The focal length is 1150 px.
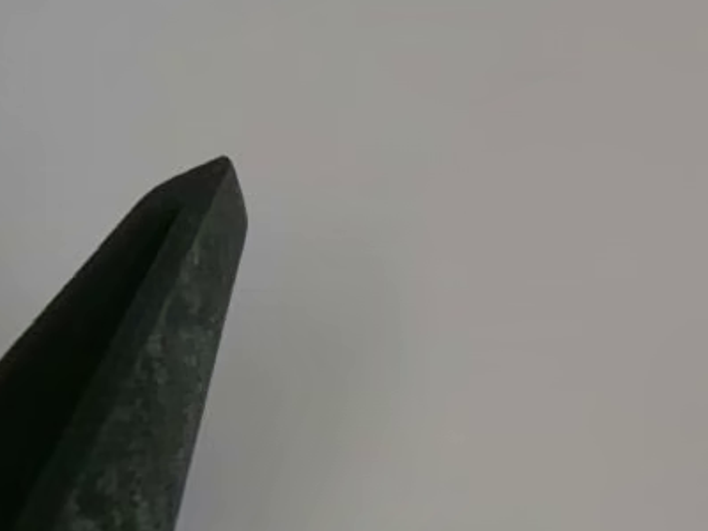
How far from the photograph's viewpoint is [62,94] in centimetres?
36.1

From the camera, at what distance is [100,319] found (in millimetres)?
100

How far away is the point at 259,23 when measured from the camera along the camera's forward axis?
362 millimetres

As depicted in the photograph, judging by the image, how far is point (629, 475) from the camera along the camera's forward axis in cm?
30.5

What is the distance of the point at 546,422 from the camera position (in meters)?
0.312

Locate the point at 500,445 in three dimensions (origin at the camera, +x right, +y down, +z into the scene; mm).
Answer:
(41, 49, 312)

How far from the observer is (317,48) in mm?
357

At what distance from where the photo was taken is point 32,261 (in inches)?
13.59

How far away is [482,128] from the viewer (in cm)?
34.2

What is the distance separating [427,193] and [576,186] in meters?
0.044

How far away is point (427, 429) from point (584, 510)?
48 millimetres

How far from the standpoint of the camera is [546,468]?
0.309 meters

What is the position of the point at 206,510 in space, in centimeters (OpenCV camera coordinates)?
(-3.7, 6.5, 31.7)

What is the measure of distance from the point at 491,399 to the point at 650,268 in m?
0.060

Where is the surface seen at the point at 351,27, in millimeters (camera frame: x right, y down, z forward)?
(1, -73, 358)
